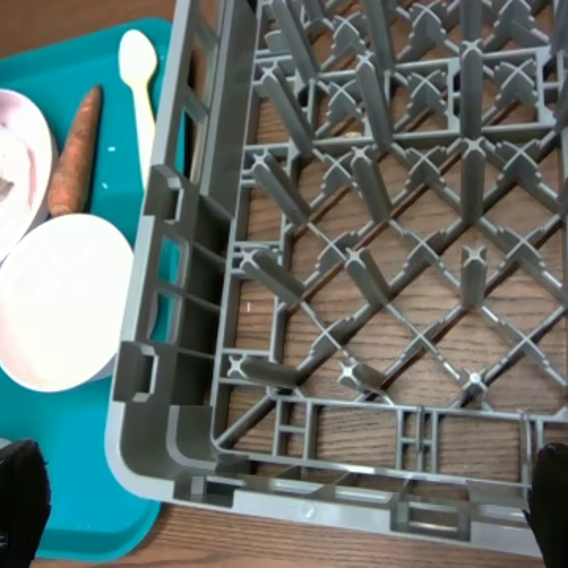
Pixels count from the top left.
**How far must I translate sideways so my jaws align with the teal tray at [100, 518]? Give it in mm. Leave out the unit. Count right as positive.**
-126

**Which one is the hand closer to, the grey dish rack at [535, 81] or the carrot?**
grey dish rack

**How far is the teal tray from where the picture was taken? Give it in mm. Leave out the unit.**
341

